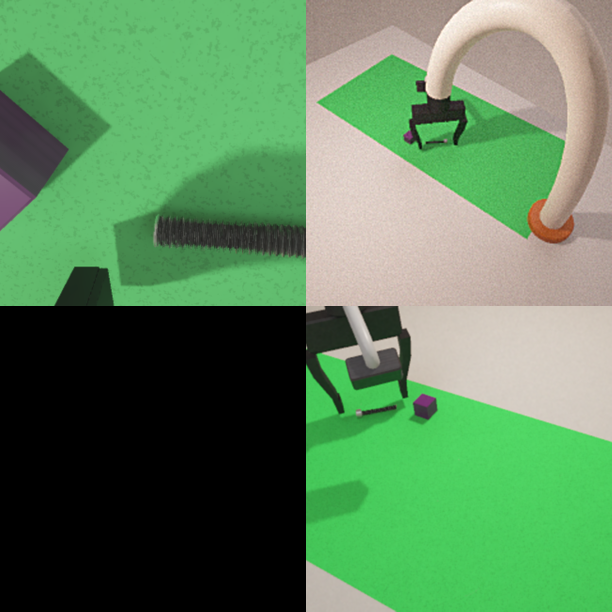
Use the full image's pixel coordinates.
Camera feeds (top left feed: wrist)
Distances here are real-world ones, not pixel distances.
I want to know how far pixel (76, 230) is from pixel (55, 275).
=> The direct distance between pixel (76, 230) and pixel (55, 275) works out to 16 mm.
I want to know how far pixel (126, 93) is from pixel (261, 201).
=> The direct distance between pixel (126, 93) and pixel (261, 201) works out to 40 mm.
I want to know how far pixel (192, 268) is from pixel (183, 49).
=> The direct distance between pixel (192, 268) and pixel (183, 49) works out to 57 mm.
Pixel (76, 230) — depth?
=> From the lens, pixel (76, 230) is about 131 mm away.
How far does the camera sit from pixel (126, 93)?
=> Pixel (126, 93) sits 112 mm from the camera.
